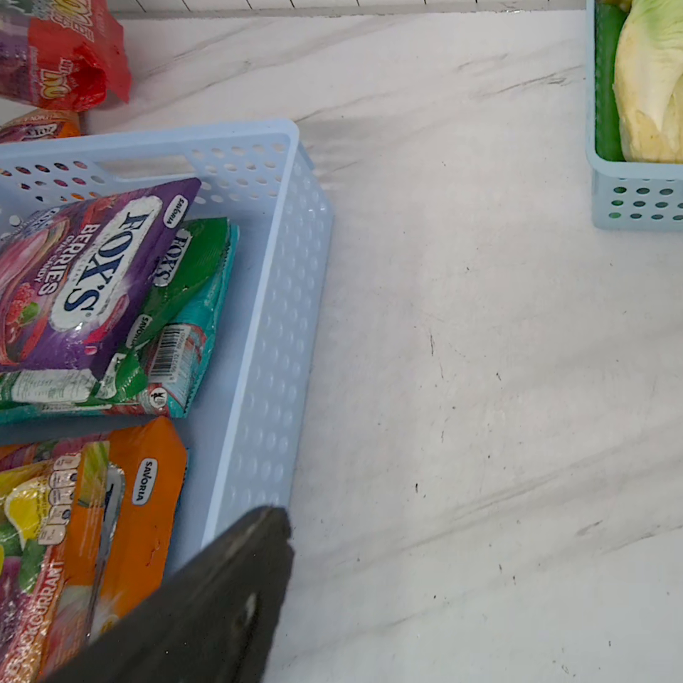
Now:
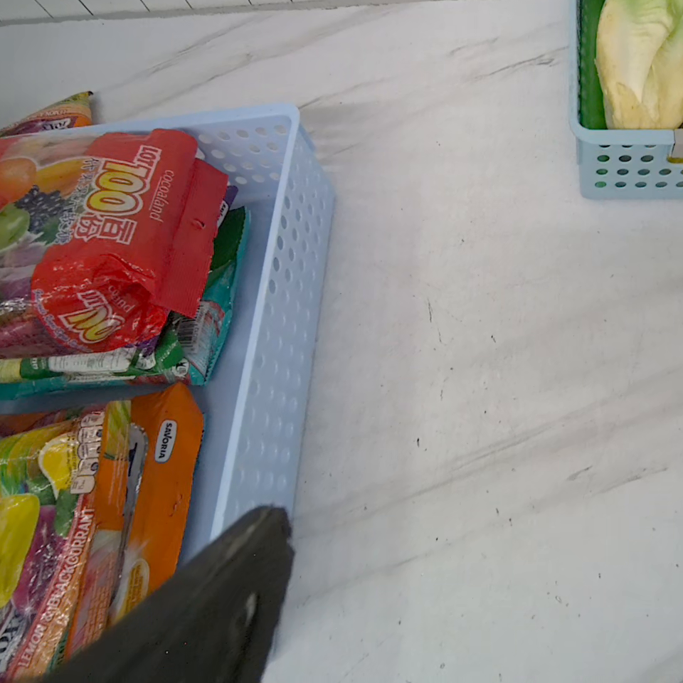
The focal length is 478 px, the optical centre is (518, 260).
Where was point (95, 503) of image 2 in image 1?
[65, 555]
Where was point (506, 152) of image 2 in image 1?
[514, 175]
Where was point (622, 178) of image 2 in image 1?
[638, 209]
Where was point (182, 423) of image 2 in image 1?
[163, 461]
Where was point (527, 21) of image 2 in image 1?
[539, 38]
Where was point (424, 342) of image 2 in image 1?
[425, 378]
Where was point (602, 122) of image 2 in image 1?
[619, 151]
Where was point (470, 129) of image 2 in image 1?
[478, 150]
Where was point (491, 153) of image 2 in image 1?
[499, 175]
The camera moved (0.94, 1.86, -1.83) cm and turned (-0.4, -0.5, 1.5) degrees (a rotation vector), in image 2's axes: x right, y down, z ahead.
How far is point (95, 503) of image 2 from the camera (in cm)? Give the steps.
Match in image 1: (65, 555)
Lens distortion: small, but non-square pixels can throw off triangulation
Depth by eye ~ 25.8 cm
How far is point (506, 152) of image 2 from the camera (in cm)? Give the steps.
Match in image 1: (514, 175)
Lens distortion: small, but non-square pixels can throw off triangulation
Depth by eye ~ 40.8 cm
